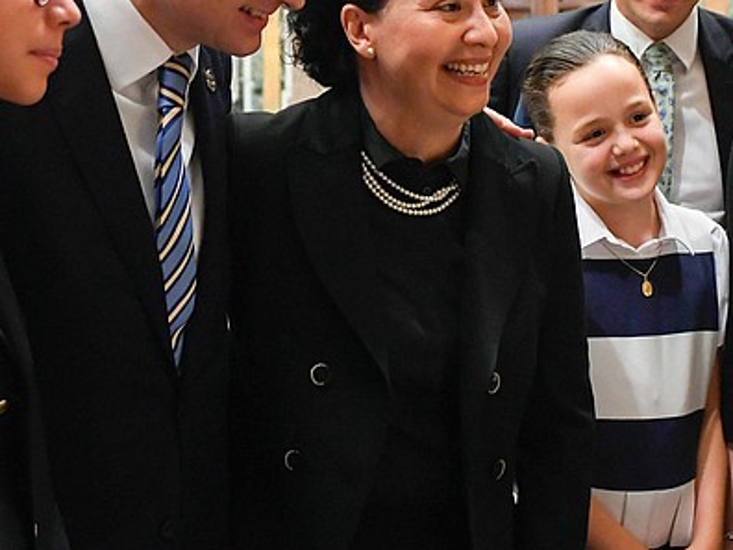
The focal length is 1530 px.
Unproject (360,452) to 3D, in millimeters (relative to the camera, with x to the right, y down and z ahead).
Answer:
(-9, 252, 2184)

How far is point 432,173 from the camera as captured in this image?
232 centimetres

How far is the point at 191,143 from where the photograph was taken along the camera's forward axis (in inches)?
86.4

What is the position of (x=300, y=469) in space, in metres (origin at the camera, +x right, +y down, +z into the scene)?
(-0.09, 0.28, 2.20)

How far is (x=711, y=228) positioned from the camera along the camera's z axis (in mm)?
2805

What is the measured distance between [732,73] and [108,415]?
1.93 m

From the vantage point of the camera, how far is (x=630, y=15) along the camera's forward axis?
3.34 m

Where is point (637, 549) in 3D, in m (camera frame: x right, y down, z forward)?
(0.46, 0.47, 2.61)

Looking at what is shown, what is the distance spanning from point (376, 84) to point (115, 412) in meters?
0.66

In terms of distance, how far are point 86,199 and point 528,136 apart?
0.87 metres

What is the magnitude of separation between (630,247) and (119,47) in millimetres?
1049

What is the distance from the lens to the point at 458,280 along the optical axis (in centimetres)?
228

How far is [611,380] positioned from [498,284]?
0.47 m

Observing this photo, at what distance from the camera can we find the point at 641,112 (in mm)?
2708

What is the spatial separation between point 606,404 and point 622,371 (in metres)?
0.06

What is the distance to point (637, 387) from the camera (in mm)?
2669

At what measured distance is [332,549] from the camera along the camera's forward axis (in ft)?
7.16

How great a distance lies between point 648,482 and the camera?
2.66 m
